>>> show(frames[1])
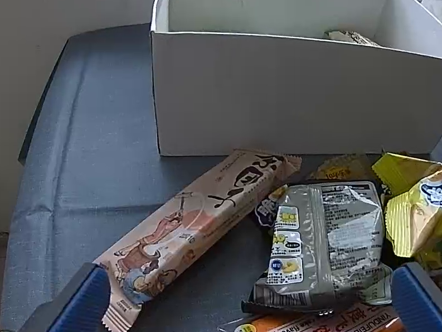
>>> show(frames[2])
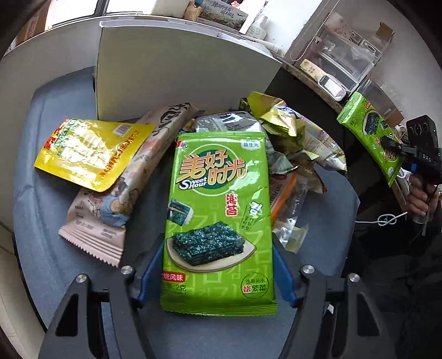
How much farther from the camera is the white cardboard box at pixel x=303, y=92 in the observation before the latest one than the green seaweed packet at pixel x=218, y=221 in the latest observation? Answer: 15.6 cm
